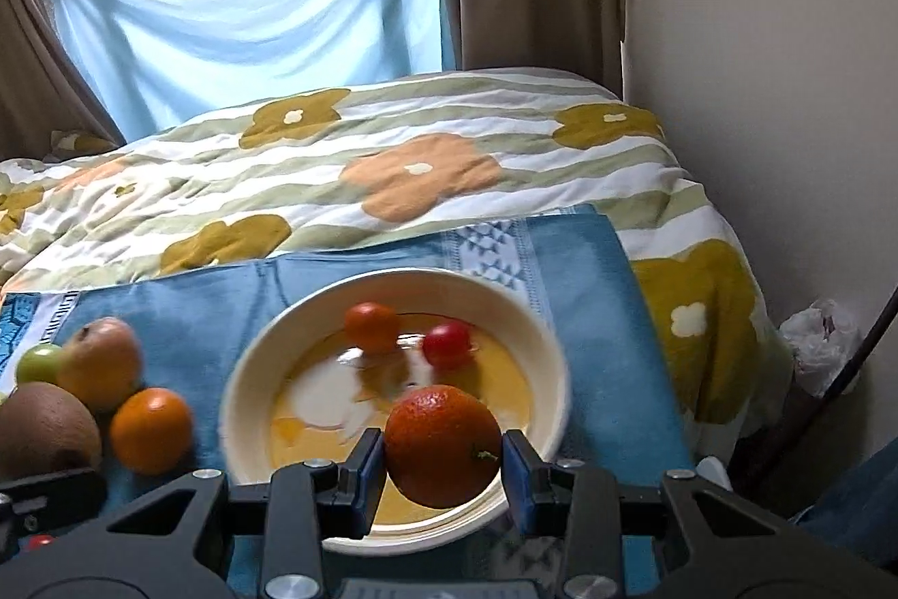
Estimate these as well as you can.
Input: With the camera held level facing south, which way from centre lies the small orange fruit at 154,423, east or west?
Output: east
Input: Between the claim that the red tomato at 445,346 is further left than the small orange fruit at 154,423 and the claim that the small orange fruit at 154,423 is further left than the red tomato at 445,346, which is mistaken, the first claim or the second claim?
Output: the first claim
